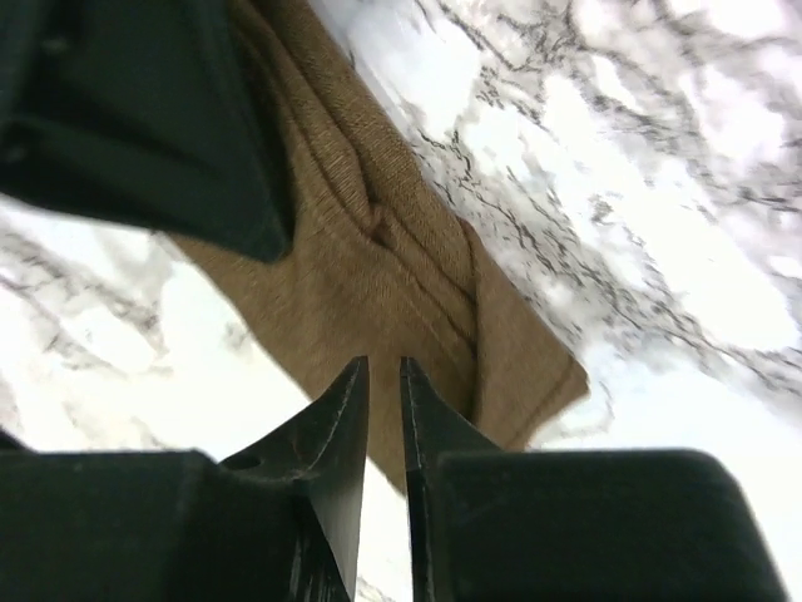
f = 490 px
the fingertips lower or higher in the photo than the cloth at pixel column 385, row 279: Lower.
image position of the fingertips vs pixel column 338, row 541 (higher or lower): Higher.
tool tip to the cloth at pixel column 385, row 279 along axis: 2.9 centimetres.
